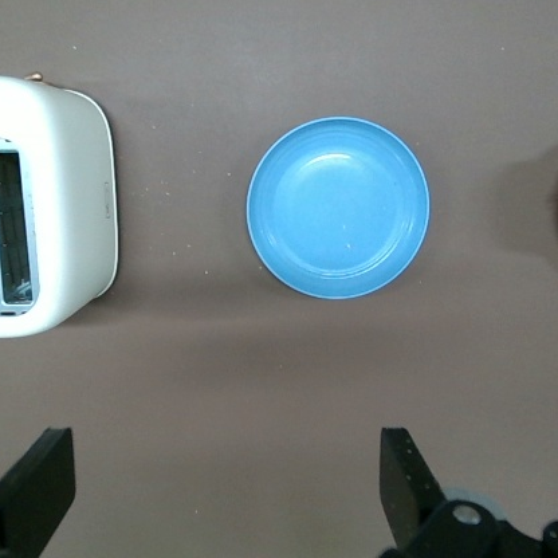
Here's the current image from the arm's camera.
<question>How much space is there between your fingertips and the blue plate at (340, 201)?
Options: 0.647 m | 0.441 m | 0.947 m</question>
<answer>0.441 m</answer>
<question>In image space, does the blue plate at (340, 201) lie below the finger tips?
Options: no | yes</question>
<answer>no</answer>
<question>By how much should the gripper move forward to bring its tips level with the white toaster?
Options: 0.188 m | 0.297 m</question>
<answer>0.297 m</answer>
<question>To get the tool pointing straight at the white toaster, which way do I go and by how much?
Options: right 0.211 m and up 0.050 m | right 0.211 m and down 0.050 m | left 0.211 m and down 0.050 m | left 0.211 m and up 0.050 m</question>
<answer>left 0.211 m and up 0.050 m</answer>
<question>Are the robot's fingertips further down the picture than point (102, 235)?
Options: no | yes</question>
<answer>yes</answer>
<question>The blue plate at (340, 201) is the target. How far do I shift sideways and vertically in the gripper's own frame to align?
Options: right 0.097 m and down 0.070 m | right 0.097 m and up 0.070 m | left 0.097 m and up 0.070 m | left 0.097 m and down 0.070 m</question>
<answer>right 0.097 m and up 0.070 m</answer>
